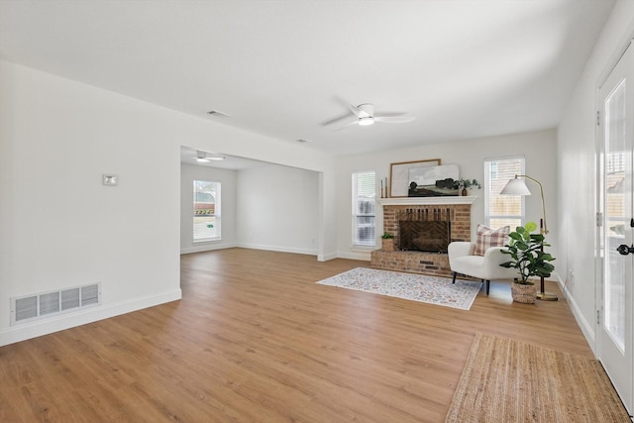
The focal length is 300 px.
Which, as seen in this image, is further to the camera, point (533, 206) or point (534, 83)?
point (533, 206)

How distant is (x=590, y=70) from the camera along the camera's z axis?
106 inches

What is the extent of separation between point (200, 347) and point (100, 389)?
2.50 feet

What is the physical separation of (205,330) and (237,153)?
2.85 meters

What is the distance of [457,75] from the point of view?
9.93ft

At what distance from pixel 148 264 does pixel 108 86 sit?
6.84 ft

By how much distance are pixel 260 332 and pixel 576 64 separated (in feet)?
13.0

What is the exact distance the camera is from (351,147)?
6.44m

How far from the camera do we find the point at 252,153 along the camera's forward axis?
519cm

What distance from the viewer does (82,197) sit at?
10.5 feet

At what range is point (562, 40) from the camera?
2420 mm

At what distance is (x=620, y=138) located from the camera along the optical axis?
76.8 inches

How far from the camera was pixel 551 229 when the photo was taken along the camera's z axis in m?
5.11

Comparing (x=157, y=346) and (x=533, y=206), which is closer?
(x=157, y=346)

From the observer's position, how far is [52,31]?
228 cm

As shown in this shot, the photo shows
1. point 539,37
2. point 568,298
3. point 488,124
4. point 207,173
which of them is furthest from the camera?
point 207,173

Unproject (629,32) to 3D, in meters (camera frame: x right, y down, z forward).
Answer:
(1.83, -1.05, 1.76)

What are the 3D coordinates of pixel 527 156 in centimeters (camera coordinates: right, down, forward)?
(368, -97, 527)

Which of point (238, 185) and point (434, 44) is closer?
point (434, 44)

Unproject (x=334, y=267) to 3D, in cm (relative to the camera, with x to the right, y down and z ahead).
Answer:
(36, 117, 626)

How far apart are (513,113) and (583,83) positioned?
4.09 ft

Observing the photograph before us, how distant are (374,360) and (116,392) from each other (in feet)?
6.09

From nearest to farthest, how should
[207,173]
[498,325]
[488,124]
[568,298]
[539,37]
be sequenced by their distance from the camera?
[539,37] → [498,325] → [568,298] → [488,124] → [207,173]
